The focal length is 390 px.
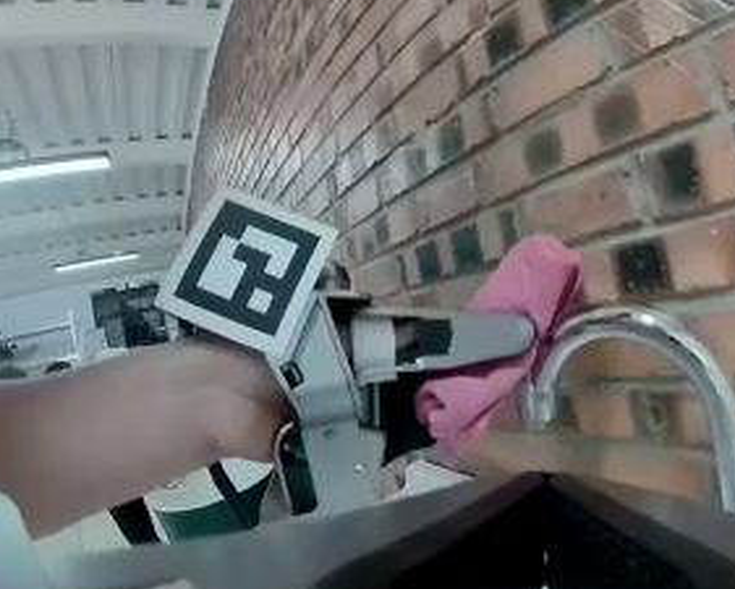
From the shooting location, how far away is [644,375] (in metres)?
0.251

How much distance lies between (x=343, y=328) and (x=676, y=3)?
11.92 inches

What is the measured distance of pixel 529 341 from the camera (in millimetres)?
216

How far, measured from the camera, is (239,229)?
19.5 centimetres

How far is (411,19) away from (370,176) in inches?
8.88

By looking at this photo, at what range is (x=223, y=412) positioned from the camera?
194mm

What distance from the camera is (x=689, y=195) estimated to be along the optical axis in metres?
0.196

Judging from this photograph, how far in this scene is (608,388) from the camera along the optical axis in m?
0.286

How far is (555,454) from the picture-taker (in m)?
0.357

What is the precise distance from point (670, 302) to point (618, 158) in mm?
118

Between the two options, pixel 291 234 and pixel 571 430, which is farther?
pixel 571 430

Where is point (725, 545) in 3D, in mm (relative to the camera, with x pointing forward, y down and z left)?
(45, 50, -60)

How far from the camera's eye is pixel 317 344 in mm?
184

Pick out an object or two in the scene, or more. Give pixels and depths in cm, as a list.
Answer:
- cloth (540, 278): 21.8 cm
- curved chrome faucet (728, 433): 13.9 cm

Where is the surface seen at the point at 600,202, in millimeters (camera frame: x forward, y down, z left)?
(263, -73, -174)

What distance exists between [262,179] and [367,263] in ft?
2.203

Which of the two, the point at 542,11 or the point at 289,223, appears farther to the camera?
the point at 542,11

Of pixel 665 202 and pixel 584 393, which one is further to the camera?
pixel 584 393
